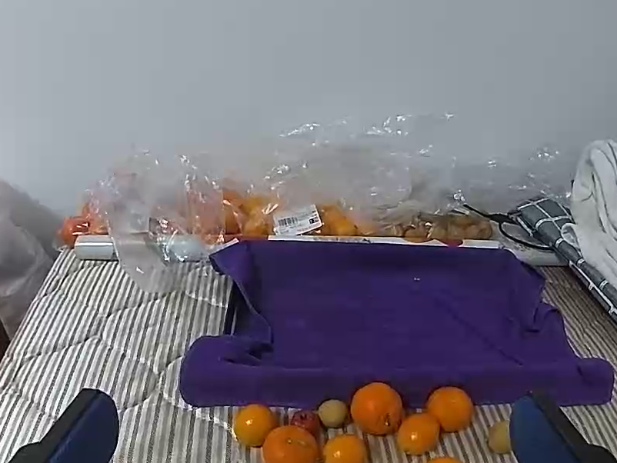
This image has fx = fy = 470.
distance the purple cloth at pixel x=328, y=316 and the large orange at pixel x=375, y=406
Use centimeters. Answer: 14.8 centimetres or so.
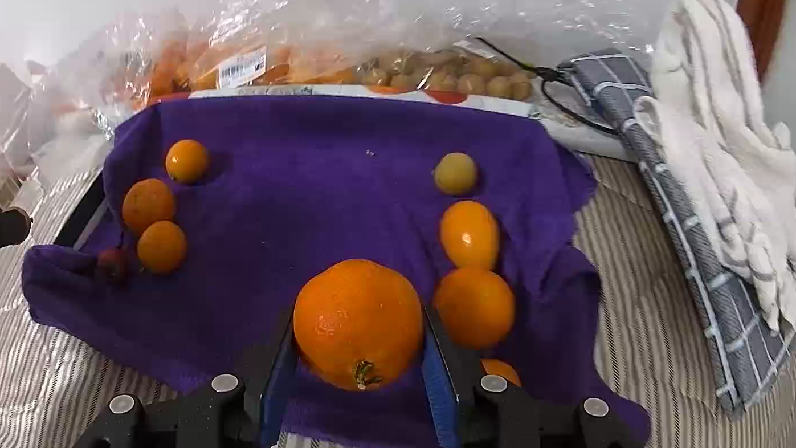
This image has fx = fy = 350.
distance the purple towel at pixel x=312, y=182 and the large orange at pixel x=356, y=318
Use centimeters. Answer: 14.9 centimetres or so.
